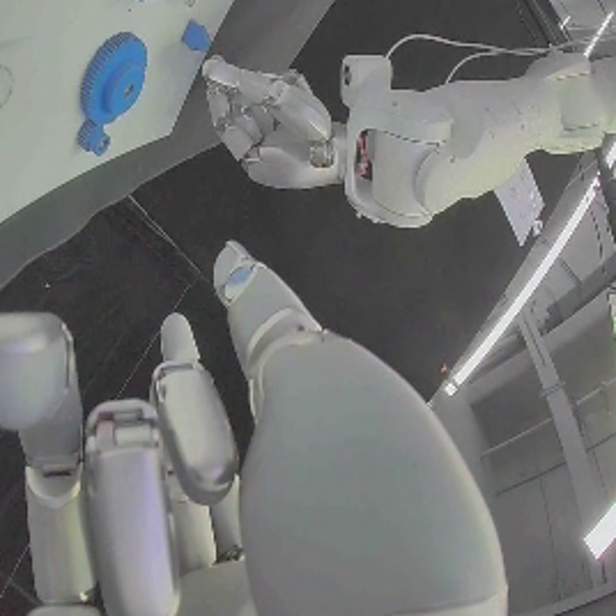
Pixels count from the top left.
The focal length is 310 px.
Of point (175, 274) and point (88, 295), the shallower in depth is point (88, 295).
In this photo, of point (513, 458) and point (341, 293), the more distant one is point (513, 458).
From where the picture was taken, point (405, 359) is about 1.185m away.
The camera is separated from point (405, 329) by 1.158m.
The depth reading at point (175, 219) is 0.975m.
